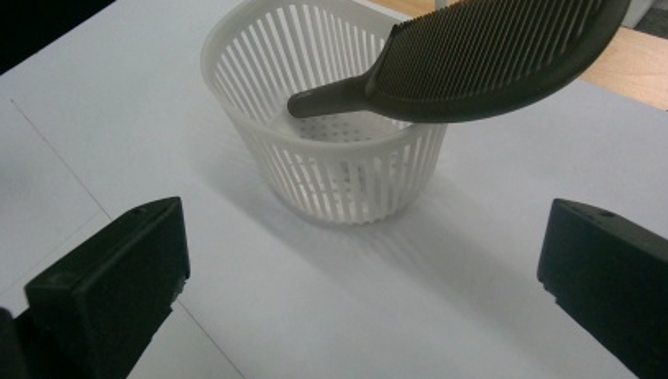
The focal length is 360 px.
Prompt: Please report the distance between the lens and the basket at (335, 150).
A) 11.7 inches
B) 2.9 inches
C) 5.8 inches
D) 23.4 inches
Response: C

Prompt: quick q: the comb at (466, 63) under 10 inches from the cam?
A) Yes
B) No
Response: A

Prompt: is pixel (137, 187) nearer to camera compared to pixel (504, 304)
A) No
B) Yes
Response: A

